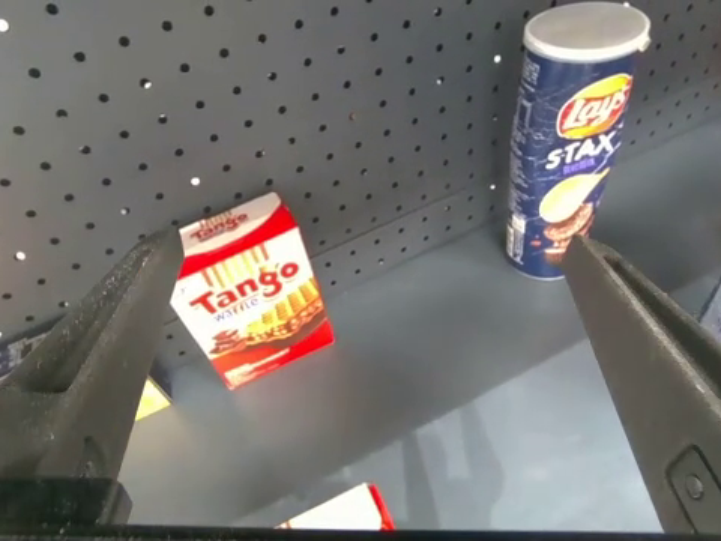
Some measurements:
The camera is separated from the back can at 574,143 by 14.0 inches.
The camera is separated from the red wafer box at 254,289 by 13.9 inches.
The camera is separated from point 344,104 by 14.1 inches.
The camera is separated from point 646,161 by 21.6 inches.
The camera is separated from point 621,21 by 12.6 inches.
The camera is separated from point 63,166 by 11.5 inches.
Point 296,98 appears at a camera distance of 13.3 inches.
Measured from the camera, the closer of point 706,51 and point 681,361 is point 681,361.
